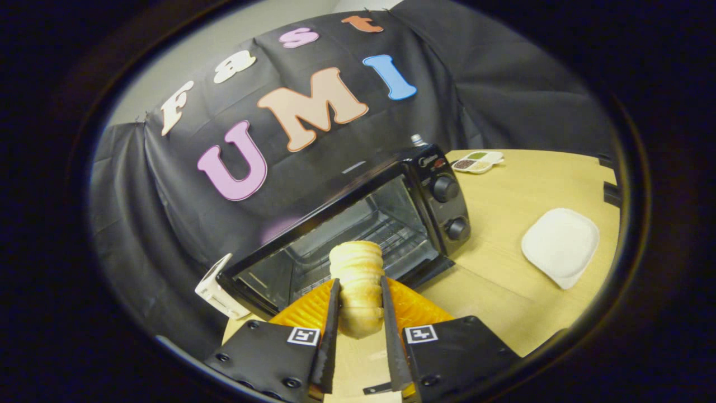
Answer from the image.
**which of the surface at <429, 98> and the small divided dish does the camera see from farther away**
the surface at <429, 98>

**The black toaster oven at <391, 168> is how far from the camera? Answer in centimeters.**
18.2 cm

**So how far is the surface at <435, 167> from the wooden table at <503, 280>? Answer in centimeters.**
20.3 cm

